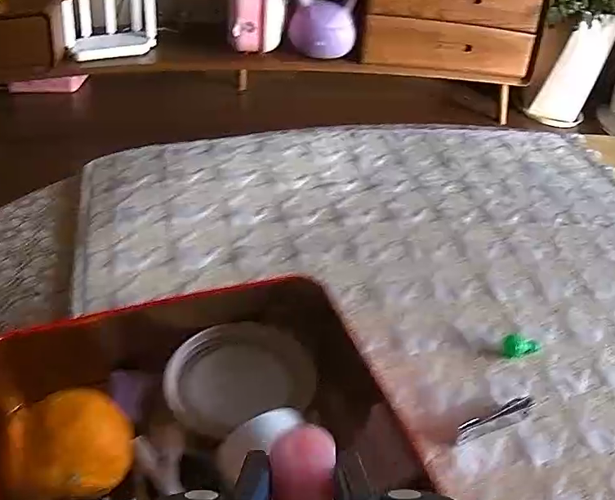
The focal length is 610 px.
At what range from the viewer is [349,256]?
44.6 centimetres

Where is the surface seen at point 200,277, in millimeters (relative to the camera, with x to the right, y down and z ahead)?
(-73, 18, 416)

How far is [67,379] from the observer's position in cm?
31.1

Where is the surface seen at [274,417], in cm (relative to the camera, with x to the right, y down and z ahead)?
(-1.5, 7.4, 26.5)

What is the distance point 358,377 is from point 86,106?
1.65 metres

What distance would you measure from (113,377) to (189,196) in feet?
0.64

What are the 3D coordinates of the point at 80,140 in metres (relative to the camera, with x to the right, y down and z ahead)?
(-0.605, -0.303, 1.552)

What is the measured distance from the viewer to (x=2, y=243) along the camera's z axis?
441 mm

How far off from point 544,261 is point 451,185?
0.378ft

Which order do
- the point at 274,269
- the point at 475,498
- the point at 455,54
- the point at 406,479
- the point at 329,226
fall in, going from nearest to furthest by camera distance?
1. the point at 406,479
2. the point at 475,498
3. the point at 274,269
4. the point at 329,226
5. the point at 455,54

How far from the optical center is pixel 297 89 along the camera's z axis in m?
1.83

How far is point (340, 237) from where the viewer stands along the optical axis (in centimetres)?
46.2

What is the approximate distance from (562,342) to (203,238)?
10.46 inches

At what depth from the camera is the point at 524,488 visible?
30.0 centimetres

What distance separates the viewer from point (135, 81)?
185.2cm

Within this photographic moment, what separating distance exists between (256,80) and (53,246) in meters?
1.53

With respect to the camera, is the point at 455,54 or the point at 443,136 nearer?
the point at 443,136

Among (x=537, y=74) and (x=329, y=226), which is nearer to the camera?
(x=329, y=226)

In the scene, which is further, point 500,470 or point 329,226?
point 329,226

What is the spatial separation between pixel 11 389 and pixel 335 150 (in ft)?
1.19

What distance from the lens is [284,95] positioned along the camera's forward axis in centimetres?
178.9

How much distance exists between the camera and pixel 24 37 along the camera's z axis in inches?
57.72

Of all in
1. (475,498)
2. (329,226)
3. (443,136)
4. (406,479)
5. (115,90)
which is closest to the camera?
(406,479)
